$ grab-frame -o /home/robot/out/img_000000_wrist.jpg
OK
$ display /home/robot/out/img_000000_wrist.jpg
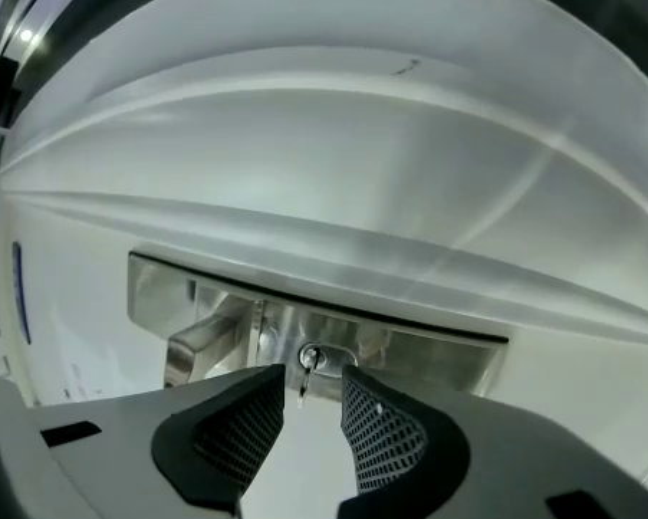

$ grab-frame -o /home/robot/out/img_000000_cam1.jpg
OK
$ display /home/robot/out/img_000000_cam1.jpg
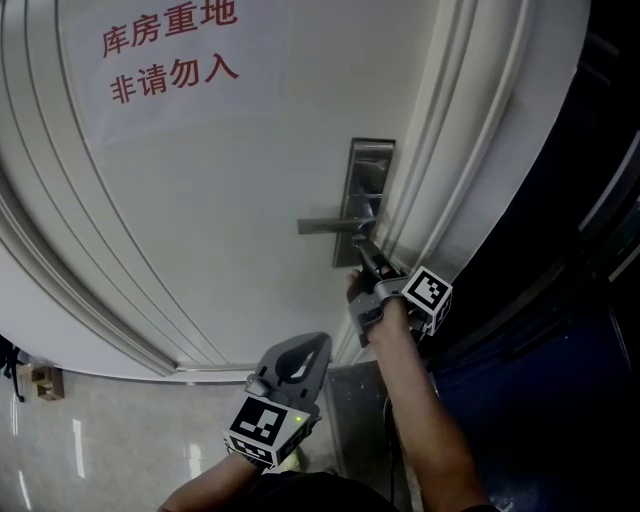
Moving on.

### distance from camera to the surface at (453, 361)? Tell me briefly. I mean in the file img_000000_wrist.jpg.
12.1 cm from the camera.

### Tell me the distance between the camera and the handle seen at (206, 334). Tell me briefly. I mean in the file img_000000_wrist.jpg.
It's about 11.2 cm away.

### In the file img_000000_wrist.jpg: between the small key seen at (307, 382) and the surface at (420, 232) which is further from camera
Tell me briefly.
The small key seen at (307, 382) sits farther back.

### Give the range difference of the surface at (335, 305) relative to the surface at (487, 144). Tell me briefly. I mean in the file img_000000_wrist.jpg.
Estimated 6.2 cm.

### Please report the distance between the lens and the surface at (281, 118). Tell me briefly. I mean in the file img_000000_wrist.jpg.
Close to 8.7 cm.

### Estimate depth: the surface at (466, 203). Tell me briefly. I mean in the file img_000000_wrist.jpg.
Estimated at 8.4 cm.

